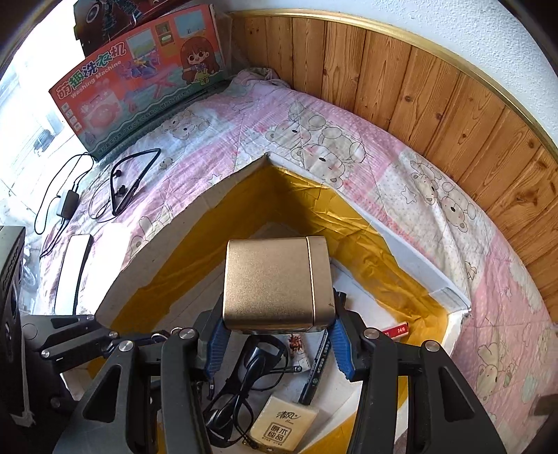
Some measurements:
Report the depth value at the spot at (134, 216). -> 0.298 m.
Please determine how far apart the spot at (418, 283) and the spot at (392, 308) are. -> They're about 0.070 m apart.
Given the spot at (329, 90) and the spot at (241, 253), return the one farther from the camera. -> The spot at (329, 90) is more distant.
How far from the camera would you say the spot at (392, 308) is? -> It's about 0.202 m away.
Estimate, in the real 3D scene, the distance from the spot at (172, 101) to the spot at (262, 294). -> About 0.635 m, straight-line.
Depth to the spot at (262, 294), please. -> The spot at (262, 294) sits about 0.094 m away.
